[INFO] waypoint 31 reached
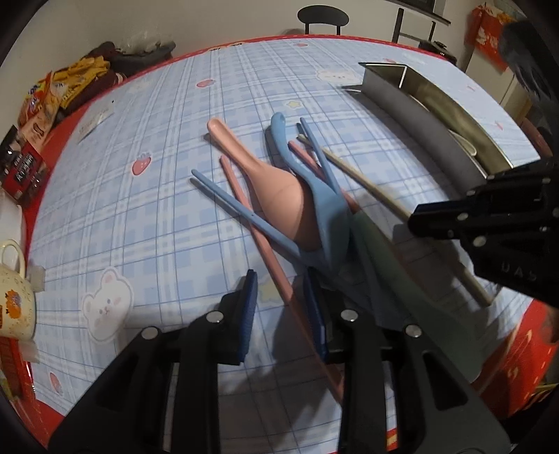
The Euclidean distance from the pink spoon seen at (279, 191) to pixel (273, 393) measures 12.6 cm.
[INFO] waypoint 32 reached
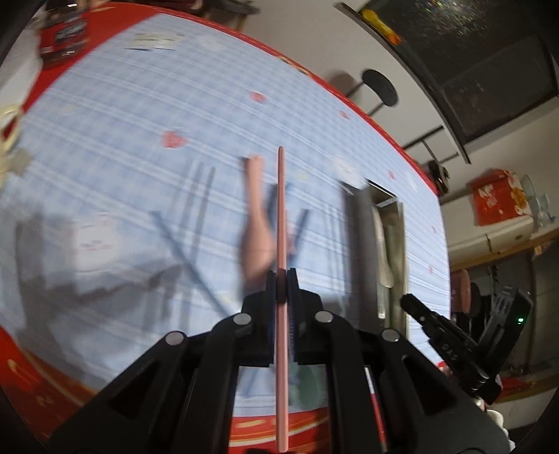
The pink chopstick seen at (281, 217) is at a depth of 14.3 cm.
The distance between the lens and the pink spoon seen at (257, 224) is 21.9 cm.
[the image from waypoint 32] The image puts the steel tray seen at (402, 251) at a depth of 32.0 cm.
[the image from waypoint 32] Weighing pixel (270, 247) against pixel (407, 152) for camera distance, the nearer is pixel (270, 247).
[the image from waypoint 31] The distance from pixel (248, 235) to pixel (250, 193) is 3.4 cm.
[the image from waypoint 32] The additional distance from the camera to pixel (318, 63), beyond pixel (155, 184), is 76.5 cm.
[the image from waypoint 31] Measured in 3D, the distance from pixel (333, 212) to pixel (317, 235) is 1.8 cm.
